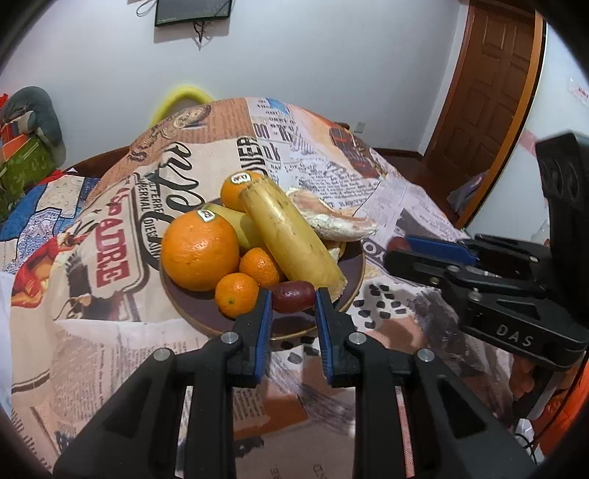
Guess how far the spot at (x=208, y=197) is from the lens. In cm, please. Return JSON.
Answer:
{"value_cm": 28.5}
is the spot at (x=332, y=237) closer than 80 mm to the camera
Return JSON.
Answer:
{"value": false}
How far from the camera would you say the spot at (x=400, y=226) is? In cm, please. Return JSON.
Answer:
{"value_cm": 27.9}
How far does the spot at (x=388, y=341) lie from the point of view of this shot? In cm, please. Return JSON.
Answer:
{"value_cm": 16.4}
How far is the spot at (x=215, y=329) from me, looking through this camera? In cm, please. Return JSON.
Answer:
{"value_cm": 13.9}
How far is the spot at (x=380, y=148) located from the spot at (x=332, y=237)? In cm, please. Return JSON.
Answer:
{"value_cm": 197.7}
